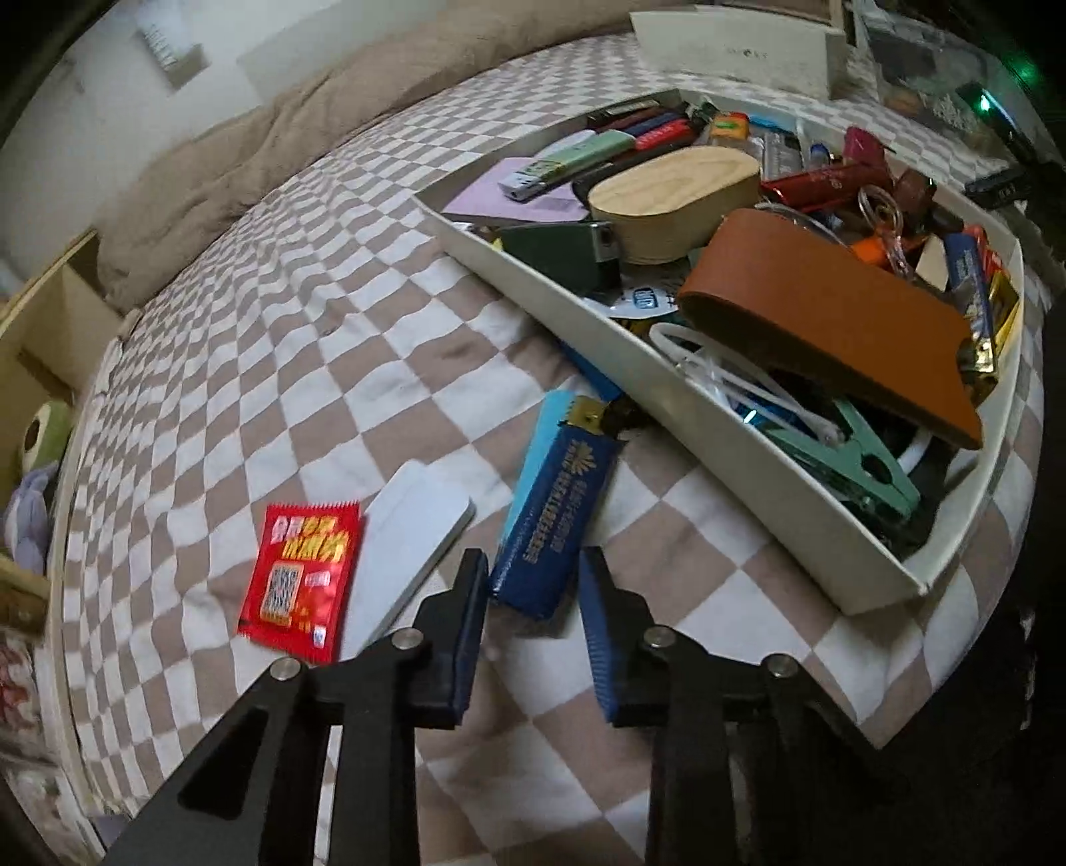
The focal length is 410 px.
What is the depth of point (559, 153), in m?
0.19
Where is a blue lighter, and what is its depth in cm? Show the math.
Location: (538, 554)
Edges: (529, 493), (589, 519)
Apparent size = sqrt((589 - 529)^2 + (519 - 493)^2) = 65 px
Physical size: about 2.0 cm
Distance = focal length * physical size / apparent size = 410 * 2.0 / 65 = 12.6 cm
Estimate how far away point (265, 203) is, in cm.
54.7
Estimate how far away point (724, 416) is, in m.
0.09
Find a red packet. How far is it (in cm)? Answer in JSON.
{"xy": [298, 590], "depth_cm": 13.6}
